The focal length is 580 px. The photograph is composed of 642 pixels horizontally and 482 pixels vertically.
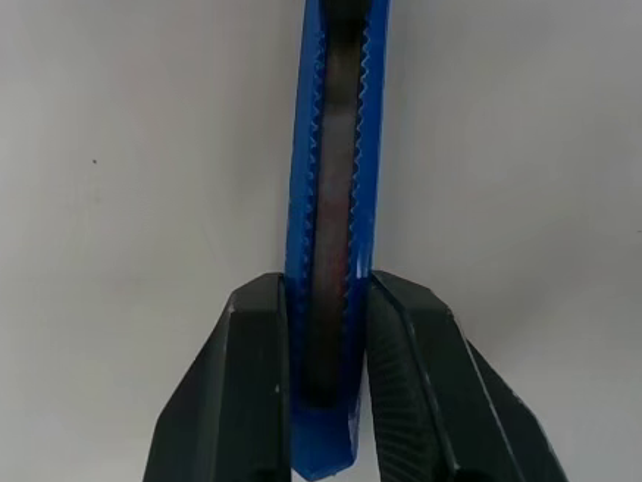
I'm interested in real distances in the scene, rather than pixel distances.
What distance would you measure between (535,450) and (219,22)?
0.098 metres

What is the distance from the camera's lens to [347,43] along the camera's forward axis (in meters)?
0.096

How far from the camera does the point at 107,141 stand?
12.4 cm

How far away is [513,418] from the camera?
65mm

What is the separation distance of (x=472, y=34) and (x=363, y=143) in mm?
39

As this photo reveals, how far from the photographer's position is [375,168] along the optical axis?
0.095 metres

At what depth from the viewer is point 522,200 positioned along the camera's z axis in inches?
4.40

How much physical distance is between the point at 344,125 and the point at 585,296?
5.5 centimetres

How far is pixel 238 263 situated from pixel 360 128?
40mm

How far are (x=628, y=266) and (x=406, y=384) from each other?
0.204ft

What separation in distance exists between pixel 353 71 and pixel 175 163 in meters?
0.046

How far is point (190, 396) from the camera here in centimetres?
6.8

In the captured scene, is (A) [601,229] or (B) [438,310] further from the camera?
(A) [601,229]

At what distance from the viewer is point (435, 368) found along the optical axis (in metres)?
0.069

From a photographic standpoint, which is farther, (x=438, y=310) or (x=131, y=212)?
(x=131, y=212)

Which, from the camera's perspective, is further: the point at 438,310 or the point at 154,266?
the point at 154,266

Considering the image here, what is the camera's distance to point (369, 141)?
9.5 cm

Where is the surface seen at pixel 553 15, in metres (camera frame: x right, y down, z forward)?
(0.045, -0.044, 0.114)

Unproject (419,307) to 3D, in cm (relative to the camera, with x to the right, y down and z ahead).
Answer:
(1.3, 0.9, 7.8)

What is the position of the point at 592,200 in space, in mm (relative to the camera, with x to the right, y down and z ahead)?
(51, -8, 111)

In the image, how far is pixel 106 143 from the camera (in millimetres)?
124
